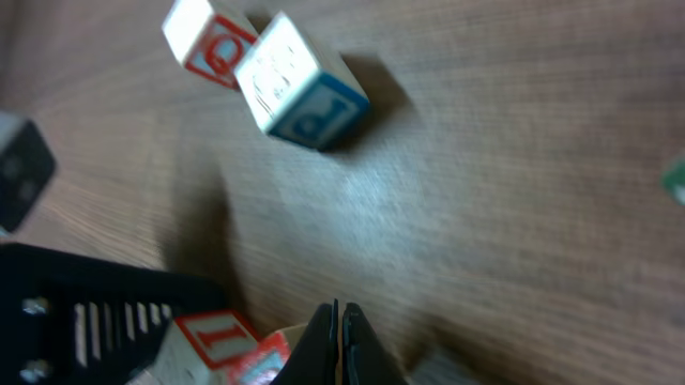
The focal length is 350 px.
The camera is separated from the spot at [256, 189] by 15.6 cm.
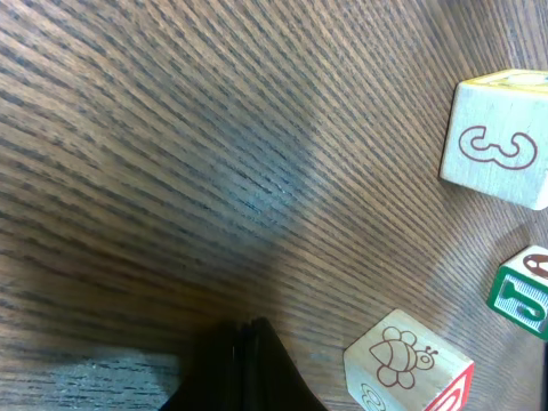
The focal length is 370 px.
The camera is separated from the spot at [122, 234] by 6.8 cm.
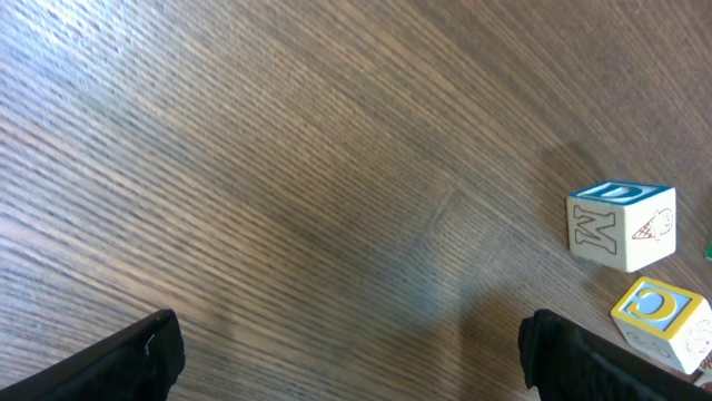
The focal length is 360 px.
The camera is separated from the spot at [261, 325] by 13.5 cm.
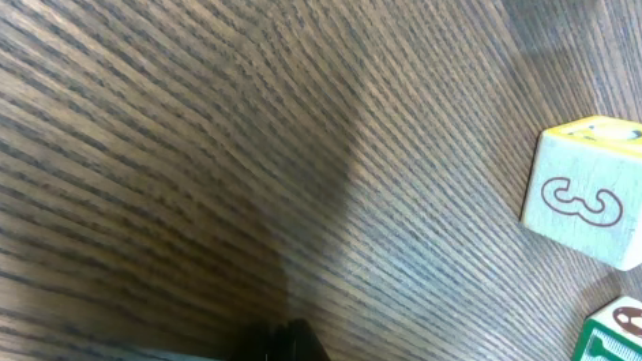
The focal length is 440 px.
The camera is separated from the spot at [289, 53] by 7.6 cm.
